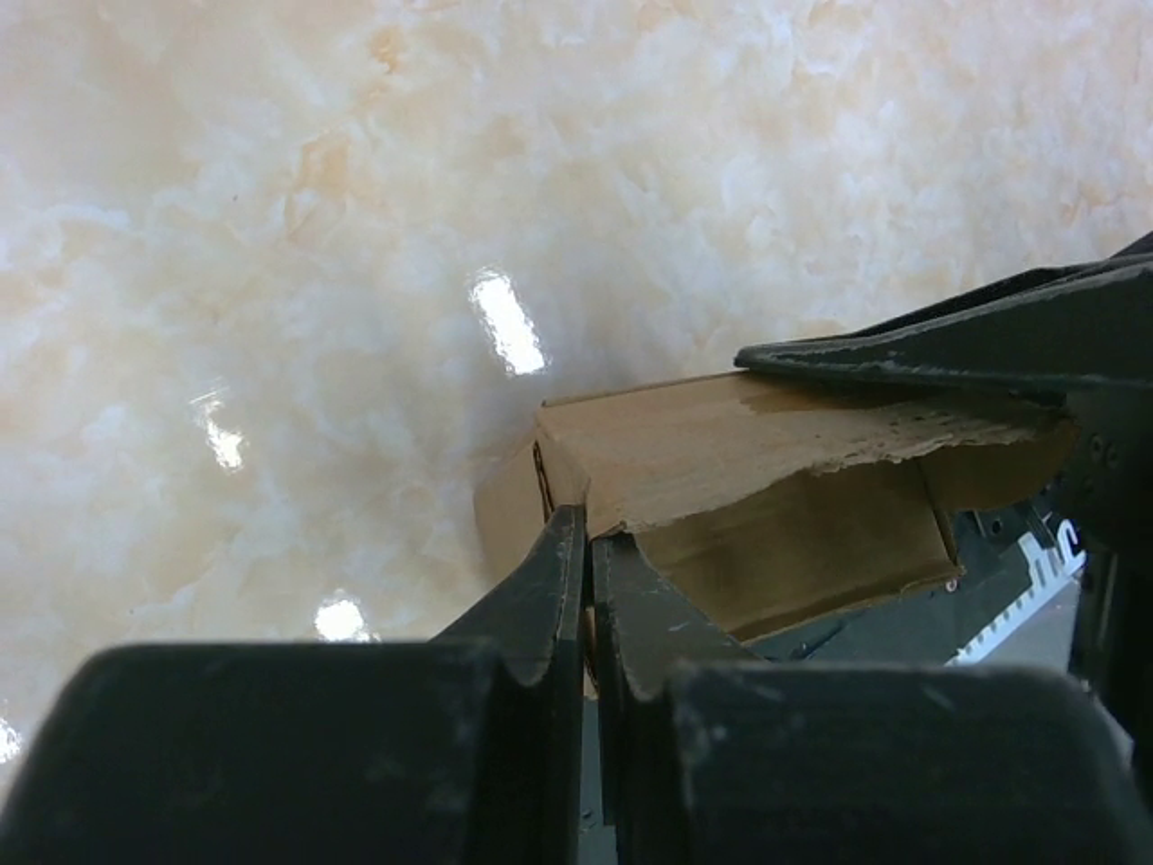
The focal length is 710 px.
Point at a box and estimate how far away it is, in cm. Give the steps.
Location: (795, 503)
Edges: (760, 635), (782, 381)
Size in the image = √((782 - 760)² + (635 - 381)²) = 255 px
Real size ≈ 6.3 cm
Distance = focal length · real size / size in the image = 710 · 6.3 / 255 = 17.5 cm
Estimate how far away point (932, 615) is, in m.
0.34
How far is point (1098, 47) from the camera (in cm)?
39.8
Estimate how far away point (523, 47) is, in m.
0.26
